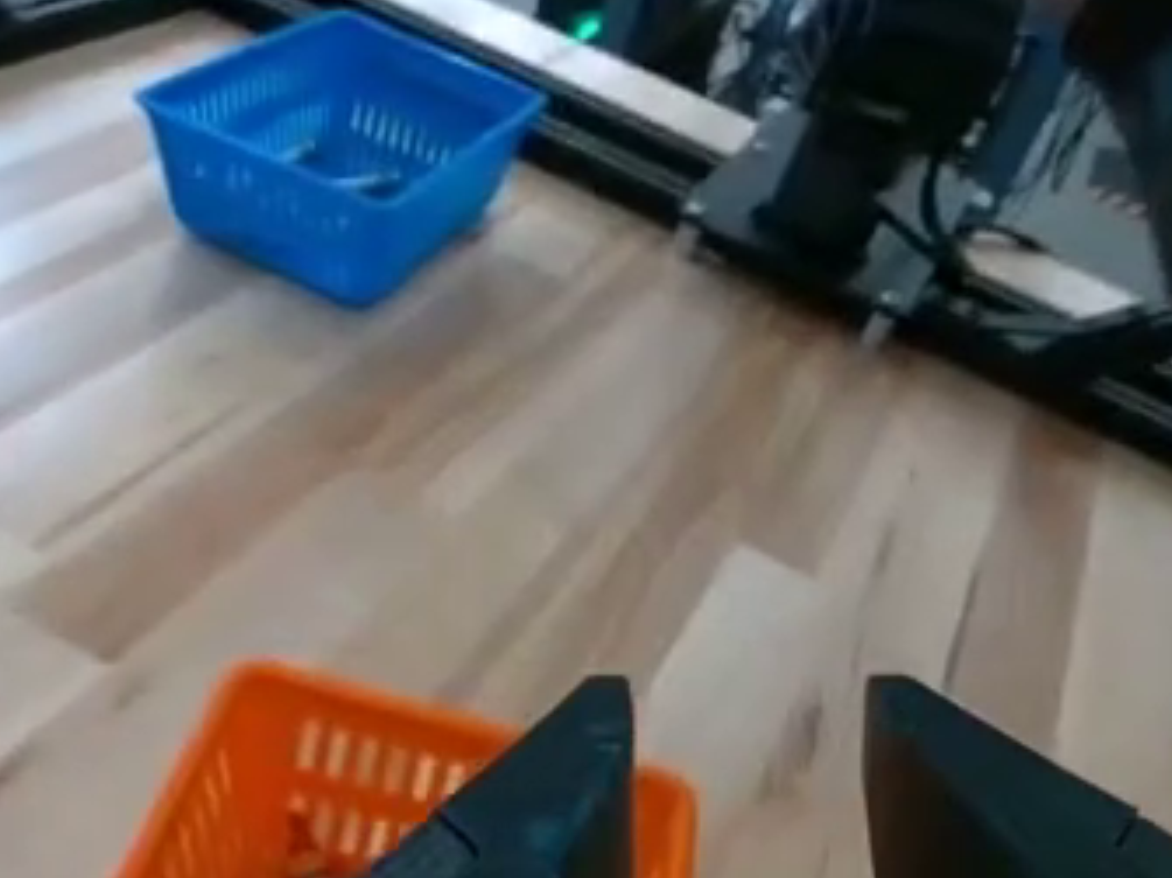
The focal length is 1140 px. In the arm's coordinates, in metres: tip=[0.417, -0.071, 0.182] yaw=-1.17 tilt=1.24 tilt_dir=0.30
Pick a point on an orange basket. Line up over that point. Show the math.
Orange basket: at (288, 844)
Going straight down, the gripper lands: below the picture
Gap right in the picture: about -0.054 m
Gap up in the picture: about 0.092 m
Picture right, in the arm's axes = (cos(yaw), sin(yaw)) = (cos(-1.17), sin(-1.17)) = (0.390, -0.921)
Picture up, in the arm's axes = (-sin(yaw), cos(yaw)) = (0.921, 0.390)
Move = gap right * picture right + gap up * picture up = -0.054 * (0.390, -0.921) + 0.092 * (0.921, 0.390) = (0.064, 0.086) m
Target = tip + move = (0.417, -0.071) + (0.064, 0.086) = (0.481, 0.015) m
Distance to move = sqrt(0.064^2 + 0.086^2) = 0.107 m
Already lined up (within 0.02 m)? 0.107 >= 0.02, so no
